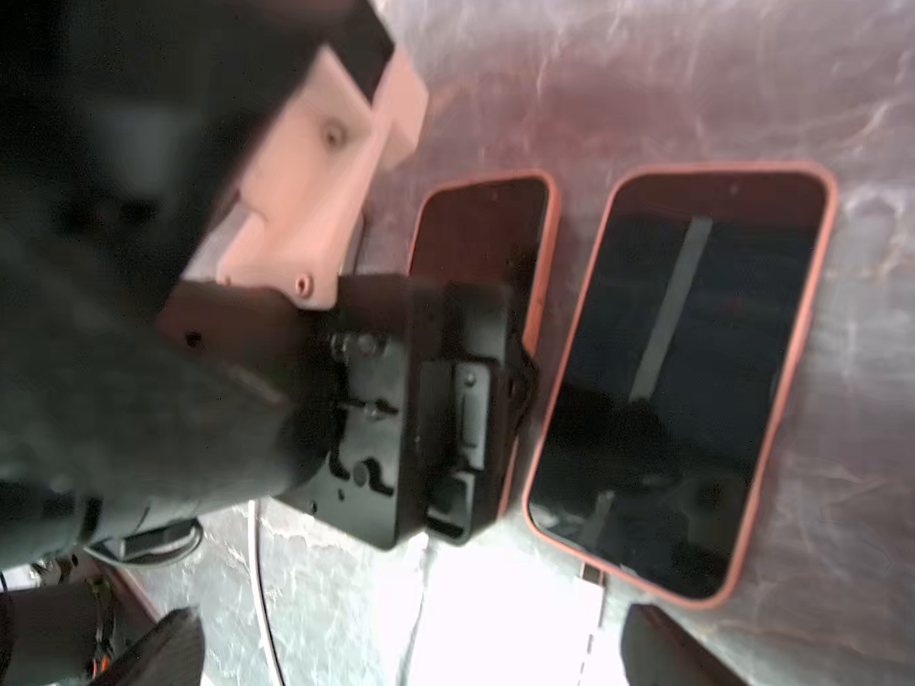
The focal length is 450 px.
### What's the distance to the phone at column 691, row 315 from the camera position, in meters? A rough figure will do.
Depth: 0.17m.

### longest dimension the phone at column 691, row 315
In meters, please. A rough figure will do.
Probably 0.15m.

